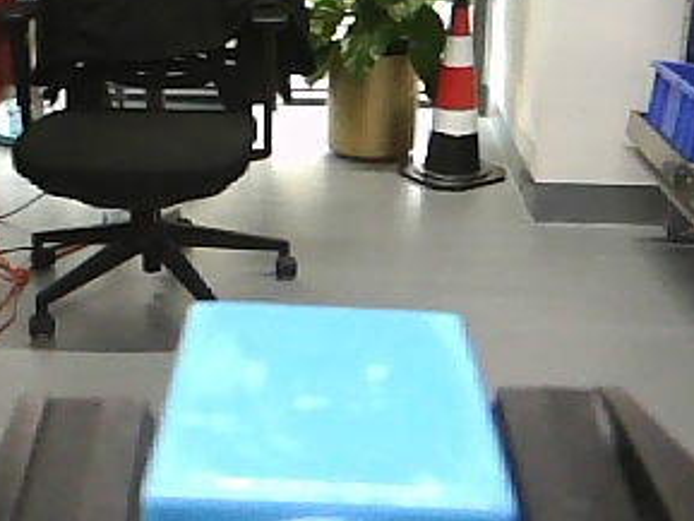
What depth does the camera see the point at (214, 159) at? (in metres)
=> Depth: 2.39 metres.
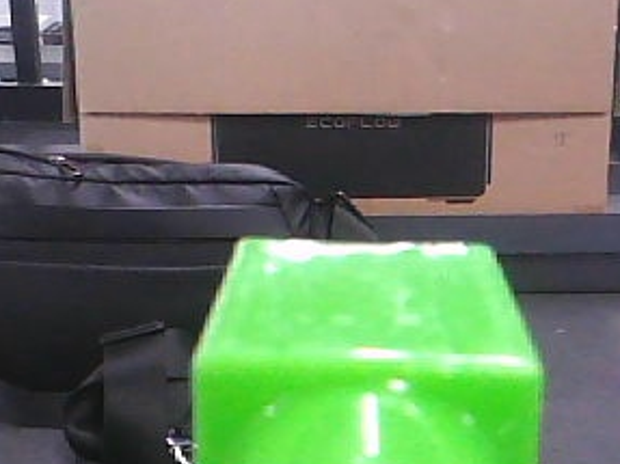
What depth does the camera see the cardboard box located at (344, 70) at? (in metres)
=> Depth: 0.89 metres.
